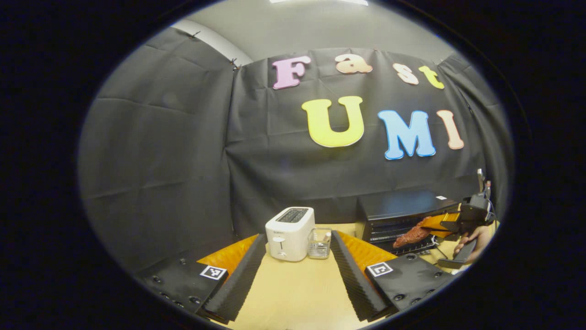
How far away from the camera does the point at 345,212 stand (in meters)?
0.70

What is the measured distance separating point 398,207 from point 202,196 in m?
0.79

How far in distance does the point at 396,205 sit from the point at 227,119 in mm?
990

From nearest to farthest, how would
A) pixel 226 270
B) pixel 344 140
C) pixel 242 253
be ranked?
pixel 226 270 → pixel 242 253 → pixel 344 140

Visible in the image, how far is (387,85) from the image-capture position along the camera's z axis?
644mm

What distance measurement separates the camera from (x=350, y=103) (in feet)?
2.34

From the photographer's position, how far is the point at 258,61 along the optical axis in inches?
35.70

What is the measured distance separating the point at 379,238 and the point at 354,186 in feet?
1.11

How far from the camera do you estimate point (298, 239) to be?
403mm

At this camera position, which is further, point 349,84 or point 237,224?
point 237,224

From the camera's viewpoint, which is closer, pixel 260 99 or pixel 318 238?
pixel 318 238

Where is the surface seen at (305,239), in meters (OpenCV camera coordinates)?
(0.041, 0.270, 0.434)

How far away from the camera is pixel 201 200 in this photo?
22.50 inches

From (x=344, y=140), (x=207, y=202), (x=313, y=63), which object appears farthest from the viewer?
(x=313, y=63)

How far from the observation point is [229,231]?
0.70m

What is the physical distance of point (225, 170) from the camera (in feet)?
2.48

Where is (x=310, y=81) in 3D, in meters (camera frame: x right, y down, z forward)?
(0.110, -0.636, 0.804)

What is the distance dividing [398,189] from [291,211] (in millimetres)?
561

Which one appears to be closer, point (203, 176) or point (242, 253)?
point (242, 253)

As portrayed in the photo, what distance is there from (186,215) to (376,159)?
0.95 m

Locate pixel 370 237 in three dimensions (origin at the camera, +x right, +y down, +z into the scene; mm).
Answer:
(226, 232, 342)

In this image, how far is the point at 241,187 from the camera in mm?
824

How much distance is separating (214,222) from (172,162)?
0.39 metres
